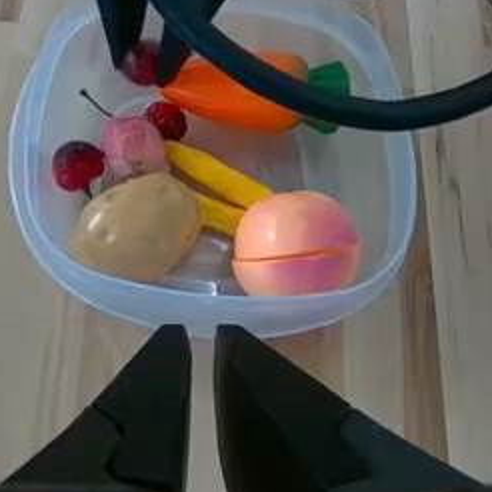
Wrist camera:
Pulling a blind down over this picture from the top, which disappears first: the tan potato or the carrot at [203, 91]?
the carrot

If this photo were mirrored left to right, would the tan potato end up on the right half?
yes

